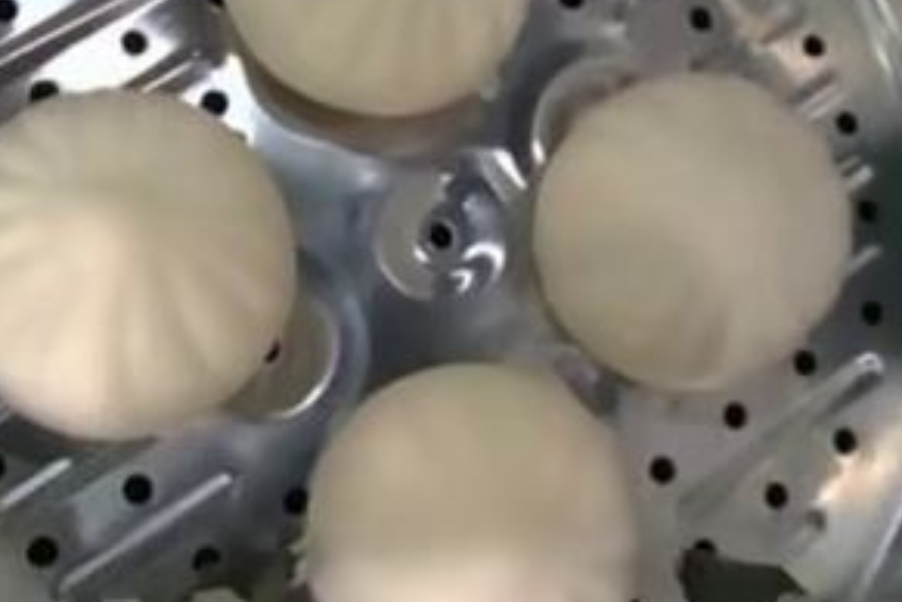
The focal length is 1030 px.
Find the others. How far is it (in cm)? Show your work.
Position in the image: (113, 268)
Opposite edges: (7, 402), (222, 126)
Span in pixels = sqrt((222 - 7)^2 + (402 - 126)^2) = 350 px
Real span ≈ 7.2 cm
Distance = focal length * real span / span in pixels = 1030 * 7.2 / 350 = 21.2 cm
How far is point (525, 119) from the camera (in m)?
0.26
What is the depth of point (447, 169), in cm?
25.9
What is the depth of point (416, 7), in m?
0.23
